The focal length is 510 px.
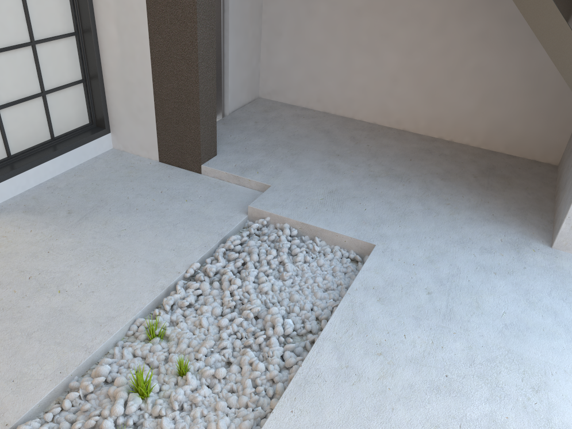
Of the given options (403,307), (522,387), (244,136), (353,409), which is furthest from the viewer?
(244,136)

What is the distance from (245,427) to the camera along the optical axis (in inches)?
62.1

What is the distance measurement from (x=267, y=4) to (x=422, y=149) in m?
1.56

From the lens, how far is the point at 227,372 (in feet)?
5.88

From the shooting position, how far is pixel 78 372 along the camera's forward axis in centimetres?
175

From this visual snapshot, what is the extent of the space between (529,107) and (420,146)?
712 mm

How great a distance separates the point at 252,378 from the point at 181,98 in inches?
69.0

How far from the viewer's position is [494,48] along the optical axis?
10.9 feet

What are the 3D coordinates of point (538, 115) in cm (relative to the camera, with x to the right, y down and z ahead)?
(164, -64, 338)

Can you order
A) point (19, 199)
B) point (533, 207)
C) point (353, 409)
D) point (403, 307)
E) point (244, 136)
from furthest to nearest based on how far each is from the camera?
point (244, 136) → point (533, 207) → point (19, 199) → point (403, 307) → point (353, 409)

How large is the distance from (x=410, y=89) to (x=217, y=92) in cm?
137

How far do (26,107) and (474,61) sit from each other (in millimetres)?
2722

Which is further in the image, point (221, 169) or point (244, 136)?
point (244, 136)

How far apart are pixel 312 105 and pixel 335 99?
200 millimetres

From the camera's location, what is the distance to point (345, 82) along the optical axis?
3.85 meters

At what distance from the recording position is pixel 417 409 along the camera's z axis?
5.29 feet

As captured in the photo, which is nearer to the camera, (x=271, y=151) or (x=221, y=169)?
(x=221, y=169)

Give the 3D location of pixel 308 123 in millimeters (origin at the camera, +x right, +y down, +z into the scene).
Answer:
(163, -654, 3780)

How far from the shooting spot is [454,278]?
89.1 inches

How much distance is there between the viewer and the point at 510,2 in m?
3.19

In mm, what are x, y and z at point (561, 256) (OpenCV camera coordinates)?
(1350, 205, 2483)

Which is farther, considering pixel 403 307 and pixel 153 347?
pixel 403 307

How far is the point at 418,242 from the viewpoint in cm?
250
